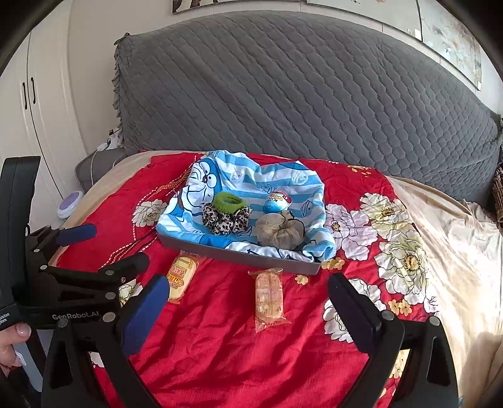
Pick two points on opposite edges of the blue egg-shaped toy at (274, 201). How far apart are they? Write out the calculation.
True size ≈ 5.6 cm
Opposite edges: (264, 202), (291, 201)
Size in the image = √((291 - 264)² + (202 - 201)²) = 27 px
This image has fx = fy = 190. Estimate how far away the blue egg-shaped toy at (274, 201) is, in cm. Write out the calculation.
Distance from the camera = focal length · true size / size in the image = 190 · 5.6 / 27 = 39.4 cm
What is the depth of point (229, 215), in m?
0.377
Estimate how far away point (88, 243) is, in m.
0.336
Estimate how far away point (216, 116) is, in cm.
61.3
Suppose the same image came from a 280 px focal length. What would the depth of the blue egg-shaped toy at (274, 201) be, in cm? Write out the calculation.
Distance from the camera = focal length · true size / size in the image = 280 · 5.6 / 27 = 58.1 cm
